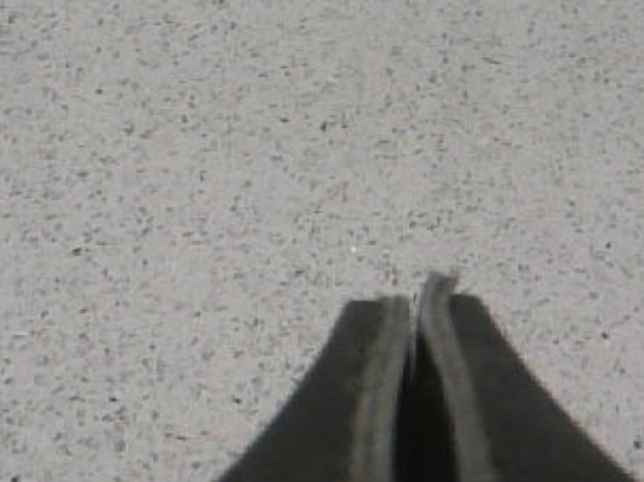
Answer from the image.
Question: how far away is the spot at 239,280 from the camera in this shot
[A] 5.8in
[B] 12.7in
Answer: [B]

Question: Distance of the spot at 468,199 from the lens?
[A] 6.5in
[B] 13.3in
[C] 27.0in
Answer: [B]

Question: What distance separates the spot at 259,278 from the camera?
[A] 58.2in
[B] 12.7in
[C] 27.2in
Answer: [B]

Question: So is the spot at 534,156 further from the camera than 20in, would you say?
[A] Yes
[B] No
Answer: [B]

